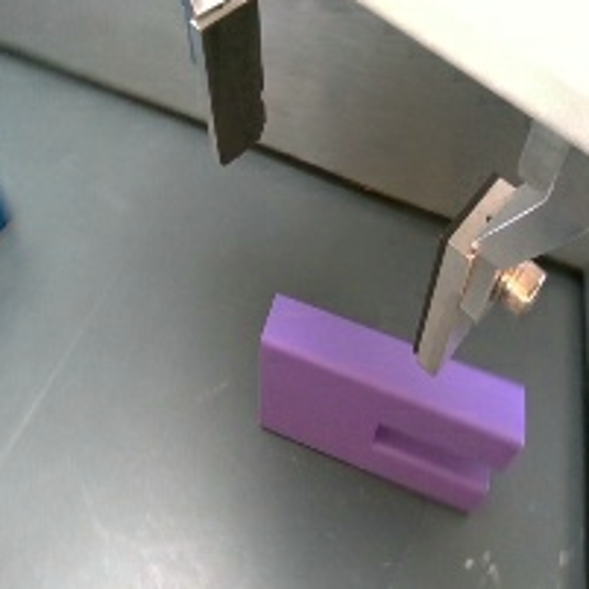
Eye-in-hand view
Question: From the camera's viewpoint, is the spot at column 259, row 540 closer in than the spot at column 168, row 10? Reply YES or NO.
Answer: YES

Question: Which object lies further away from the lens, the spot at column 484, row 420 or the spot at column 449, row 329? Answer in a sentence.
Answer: As for the spot at column 484, row 420 and the spot at column 449, row 329, the farther away is the spot at column 484, row 420.

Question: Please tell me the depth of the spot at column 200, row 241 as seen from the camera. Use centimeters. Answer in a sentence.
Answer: The spot at column 200, row 241 appears at a camera distance of 26.7cm.

